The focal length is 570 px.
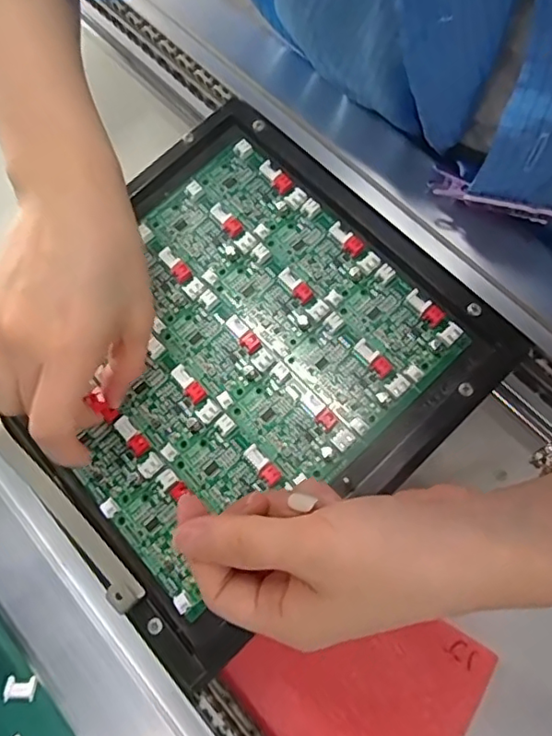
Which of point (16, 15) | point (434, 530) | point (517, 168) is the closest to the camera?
point (434, 530)

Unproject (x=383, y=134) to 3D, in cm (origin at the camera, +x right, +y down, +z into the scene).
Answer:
(6.7, -14.4, 33.8)

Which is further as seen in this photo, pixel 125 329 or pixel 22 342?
pixel 125 329

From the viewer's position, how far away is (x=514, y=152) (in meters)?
0.224

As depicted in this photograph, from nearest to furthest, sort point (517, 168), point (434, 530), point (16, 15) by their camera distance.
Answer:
point (434, 530) < point (517, 168) < point (16, 15)

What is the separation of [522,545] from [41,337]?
0.652ft

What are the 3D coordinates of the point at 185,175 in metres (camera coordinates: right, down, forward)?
(-0.056, -0.121, 0.351)

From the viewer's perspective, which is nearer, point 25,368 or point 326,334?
point 25,368

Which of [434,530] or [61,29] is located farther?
[61,29]

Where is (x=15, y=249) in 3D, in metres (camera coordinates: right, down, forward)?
(-0.113, -0.052, 0.250)

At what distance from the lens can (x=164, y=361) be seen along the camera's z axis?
1.048 ft

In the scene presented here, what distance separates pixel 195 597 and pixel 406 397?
14.5cm

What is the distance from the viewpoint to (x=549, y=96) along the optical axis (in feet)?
0.666

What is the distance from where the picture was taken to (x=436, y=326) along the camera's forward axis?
299mm

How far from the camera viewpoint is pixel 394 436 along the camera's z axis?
291 millimetres

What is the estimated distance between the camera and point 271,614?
0.692 feet

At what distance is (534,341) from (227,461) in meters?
0.175

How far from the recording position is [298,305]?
31.7 centimetres

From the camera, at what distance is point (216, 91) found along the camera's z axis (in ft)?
1.226

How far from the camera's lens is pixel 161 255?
1.090 feet

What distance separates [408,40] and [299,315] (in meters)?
0.143

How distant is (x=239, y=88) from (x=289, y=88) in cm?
3.4
